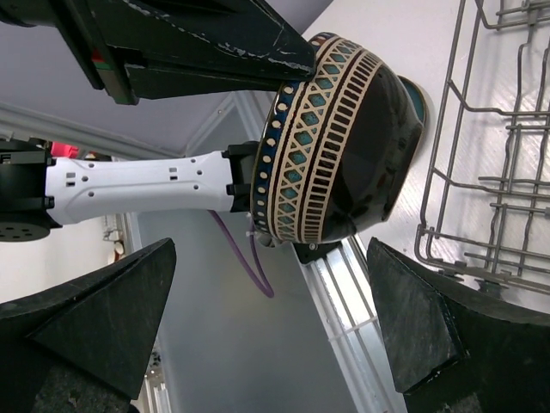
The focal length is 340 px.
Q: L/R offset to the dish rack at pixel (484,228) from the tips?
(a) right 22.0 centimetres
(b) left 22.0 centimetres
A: (a)
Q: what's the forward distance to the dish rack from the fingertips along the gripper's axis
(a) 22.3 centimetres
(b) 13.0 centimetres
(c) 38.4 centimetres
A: (b)
